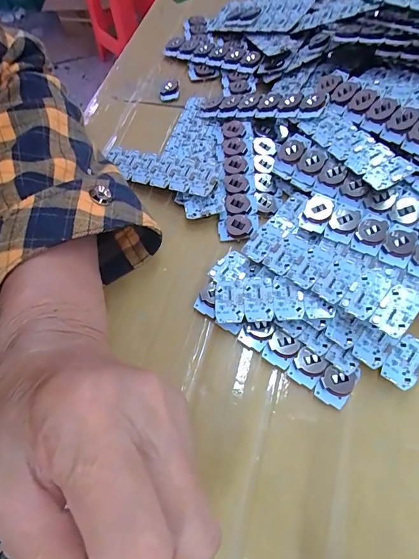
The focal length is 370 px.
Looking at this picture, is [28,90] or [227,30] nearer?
[28,90]

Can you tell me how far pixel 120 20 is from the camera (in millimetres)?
1364

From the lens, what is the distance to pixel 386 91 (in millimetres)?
261

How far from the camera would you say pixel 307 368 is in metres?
0.215

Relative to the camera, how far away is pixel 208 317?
23.8 cm

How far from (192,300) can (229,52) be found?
258 mm

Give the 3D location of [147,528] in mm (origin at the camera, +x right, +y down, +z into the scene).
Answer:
(-17, 69, 101)

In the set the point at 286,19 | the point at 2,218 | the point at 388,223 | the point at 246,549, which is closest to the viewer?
the point at 246,549

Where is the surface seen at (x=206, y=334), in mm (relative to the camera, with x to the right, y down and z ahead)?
(-2, 36, 237)

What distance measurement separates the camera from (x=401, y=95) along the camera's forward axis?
0.838 feet

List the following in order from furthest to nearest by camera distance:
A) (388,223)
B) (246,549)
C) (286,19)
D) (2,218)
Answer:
(286,19)
(388,223)
(2,218)
(246,549)

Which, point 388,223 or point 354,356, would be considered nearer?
point 354,356

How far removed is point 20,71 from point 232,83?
18.0 centimetres

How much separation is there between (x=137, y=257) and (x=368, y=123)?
19.0cm

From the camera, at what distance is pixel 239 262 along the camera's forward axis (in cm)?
25.3

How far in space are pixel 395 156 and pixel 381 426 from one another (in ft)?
0.553

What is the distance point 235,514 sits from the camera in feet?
0.628

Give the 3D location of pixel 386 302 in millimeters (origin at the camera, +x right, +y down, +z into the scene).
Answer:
(98, 12, 201)

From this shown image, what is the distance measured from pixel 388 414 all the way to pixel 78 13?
1.993m

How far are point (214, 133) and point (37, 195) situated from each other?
0.162 metres

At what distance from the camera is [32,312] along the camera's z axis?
178 mm

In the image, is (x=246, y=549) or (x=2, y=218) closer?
(x=246, y=549)

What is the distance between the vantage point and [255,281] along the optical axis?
23.3 centimetres
